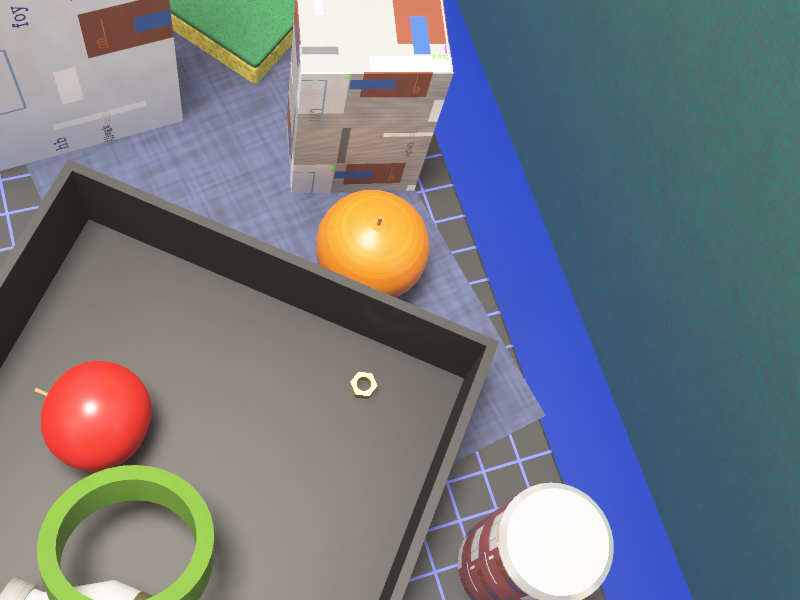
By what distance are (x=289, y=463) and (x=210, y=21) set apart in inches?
13.22

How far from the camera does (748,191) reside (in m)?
0.971

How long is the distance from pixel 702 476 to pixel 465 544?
0.641m

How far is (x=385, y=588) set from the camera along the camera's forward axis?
24.70 inches

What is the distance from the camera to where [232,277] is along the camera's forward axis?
699 millimetres

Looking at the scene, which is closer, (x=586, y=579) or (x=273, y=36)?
(x=586, y=579)

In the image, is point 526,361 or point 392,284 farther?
point 526,361

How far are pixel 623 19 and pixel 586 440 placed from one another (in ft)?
1.831

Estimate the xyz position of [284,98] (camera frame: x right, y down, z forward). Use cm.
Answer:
(-8.9, -15.4, 76.7)

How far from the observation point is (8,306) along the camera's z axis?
629 millimetres

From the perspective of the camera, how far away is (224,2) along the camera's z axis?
757mm

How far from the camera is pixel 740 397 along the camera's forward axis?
107.3 centimetres

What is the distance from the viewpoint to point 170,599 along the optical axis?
0.538 m

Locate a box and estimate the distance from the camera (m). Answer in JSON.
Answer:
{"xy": [364, 92], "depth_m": 0.620}

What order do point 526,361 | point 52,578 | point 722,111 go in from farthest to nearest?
point 526,361 > point 722,111 > point 52,578

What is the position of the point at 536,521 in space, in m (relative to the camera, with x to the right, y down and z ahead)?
(0.075, 0.122, 0.552)

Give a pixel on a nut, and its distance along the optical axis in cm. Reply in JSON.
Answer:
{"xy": [363, 377], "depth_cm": 68.5}

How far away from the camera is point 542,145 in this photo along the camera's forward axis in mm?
1407

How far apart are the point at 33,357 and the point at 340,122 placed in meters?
0.257
